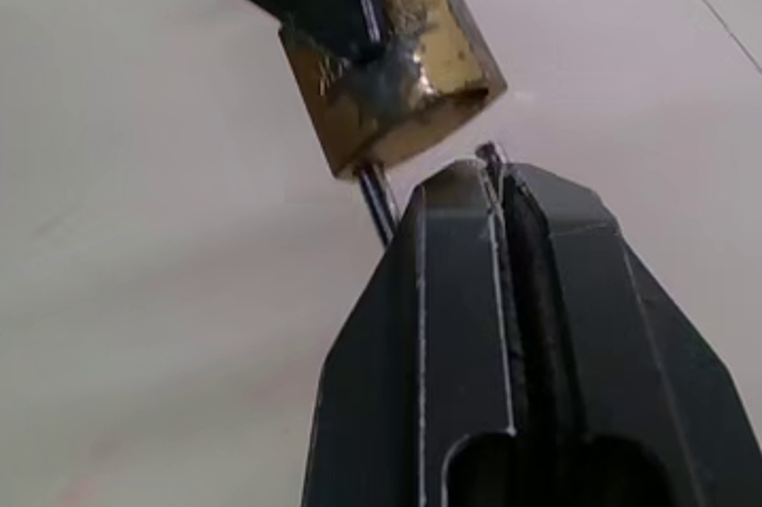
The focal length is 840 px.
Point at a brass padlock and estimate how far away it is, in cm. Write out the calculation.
Position in the image: (381, 111)
Edges: (301, 94), (467, 13)
Size in pixels = sqrt((467 - 301)^2 + (94 - 13)^2) = 185 px
Actual size ≈ 2.4 cm
Distance = focal length * actual size / size in pixels = 840 * 2.4 / 185 = 10.9 cm
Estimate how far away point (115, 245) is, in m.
0.20
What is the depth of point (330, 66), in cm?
10.7
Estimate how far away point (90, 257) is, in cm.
19.5
